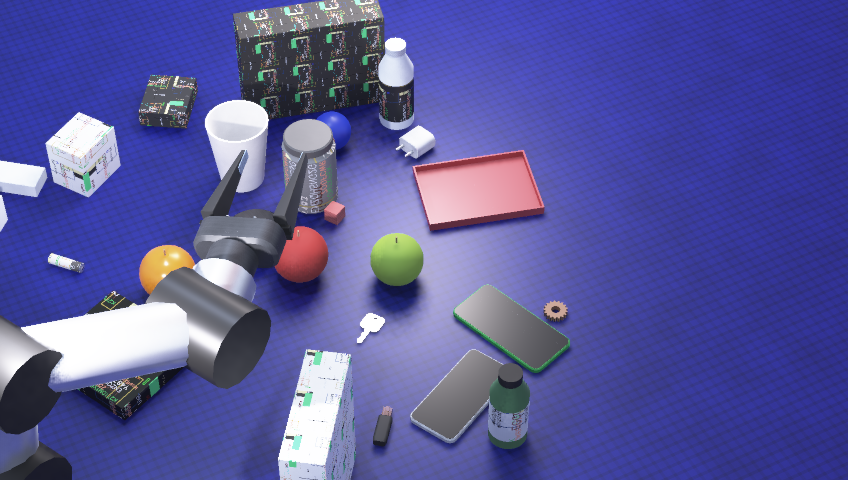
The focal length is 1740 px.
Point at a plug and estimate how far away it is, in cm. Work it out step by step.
Pixel: (416, 142)
Edges: (404, 150), (430, 133)
Span in the image = sqrt((430 - 404)^2 + (150 - 133)^2) = 31 px
Actual span: about 4.7 cm
Distance = focal length * actual span / span in the image = 1740 * 4.7 / 31 = 263.8 cm
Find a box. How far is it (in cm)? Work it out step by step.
Pixel: (83, 154)
Edges: (55, 182), (111, 126)
Span in the image = sqrt((111 - 55)^2 + (182 - 126)^2) = 79 px
Actual span: about 11.8 cm
Distance = focal length * actual span / span in the image = 1740 * 11.8 / 79 = 259.9 cm
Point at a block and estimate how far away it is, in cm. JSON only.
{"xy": [334, 212], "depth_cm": 245.1}
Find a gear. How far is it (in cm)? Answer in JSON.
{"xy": [553, 315], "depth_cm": 233.5}
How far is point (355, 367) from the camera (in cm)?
228.2
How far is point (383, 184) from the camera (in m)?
2.520
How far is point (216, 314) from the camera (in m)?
1.892
